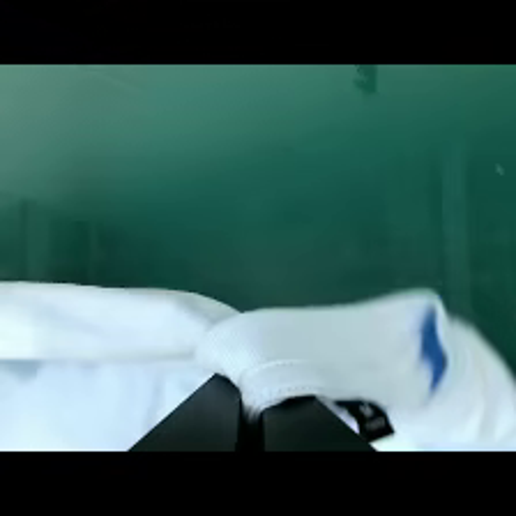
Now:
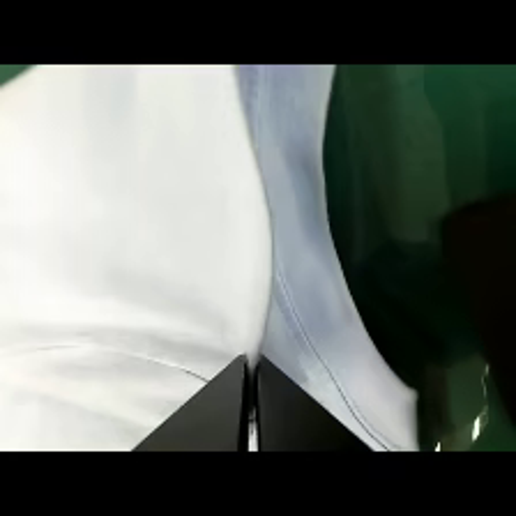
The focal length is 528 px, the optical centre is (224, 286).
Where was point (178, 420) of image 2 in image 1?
on the gripper
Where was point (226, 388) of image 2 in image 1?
on the gripper
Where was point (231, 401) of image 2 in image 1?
on the gripper
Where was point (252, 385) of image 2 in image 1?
on the gripper
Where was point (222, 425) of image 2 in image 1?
on the gripper
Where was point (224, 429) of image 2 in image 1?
on the gripper
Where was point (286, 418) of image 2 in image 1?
on the gripper
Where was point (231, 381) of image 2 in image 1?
on the gripper
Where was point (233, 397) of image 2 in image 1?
on the gripper
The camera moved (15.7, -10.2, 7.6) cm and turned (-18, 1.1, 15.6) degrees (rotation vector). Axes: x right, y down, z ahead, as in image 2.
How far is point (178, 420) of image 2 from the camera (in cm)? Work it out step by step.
Match in image 1: it moves with the camera, so can't triangulate
Estimated depth ~ 11.6 cm
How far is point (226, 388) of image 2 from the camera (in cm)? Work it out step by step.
Match in image 1: it moves with the camera, so can't triangulate
Estimated depth ~ 13.5 cm
